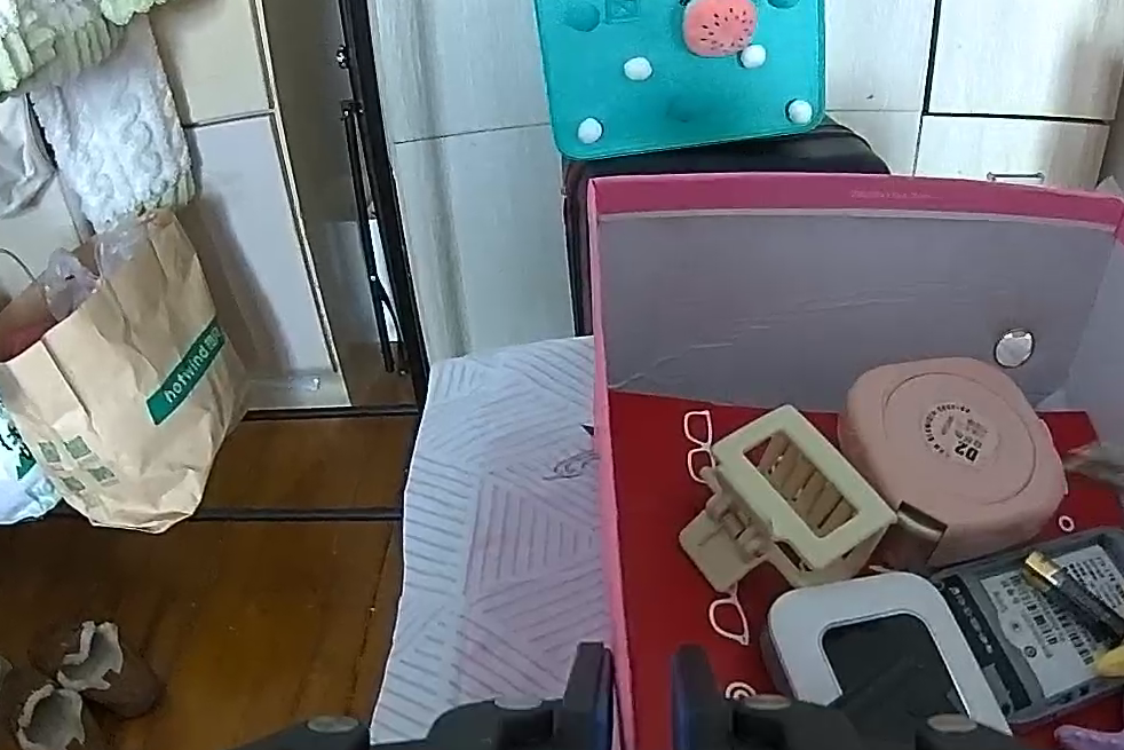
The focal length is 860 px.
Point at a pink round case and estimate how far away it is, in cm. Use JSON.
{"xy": [948, 450], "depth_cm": 26.4}
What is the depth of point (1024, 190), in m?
0.276
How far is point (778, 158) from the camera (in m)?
0.870
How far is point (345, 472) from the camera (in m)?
1.264
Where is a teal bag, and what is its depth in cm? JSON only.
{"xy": [681, 49], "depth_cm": 77.5}
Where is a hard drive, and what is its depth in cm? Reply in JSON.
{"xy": [1059, 621], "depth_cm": 24.5}
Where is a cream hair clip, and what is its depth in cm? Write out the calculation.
Location: (790, 496)
Endpoints: (709, 581), (842, 456)
Size in the image = √((842 − 709)² + (581 − 456)²) = 183 px
Actual size ≈ 5.5 cm
Distance from the camera = focal length × actual size / size in the image = 860 × 5.5 / 183 = 25.8 cm
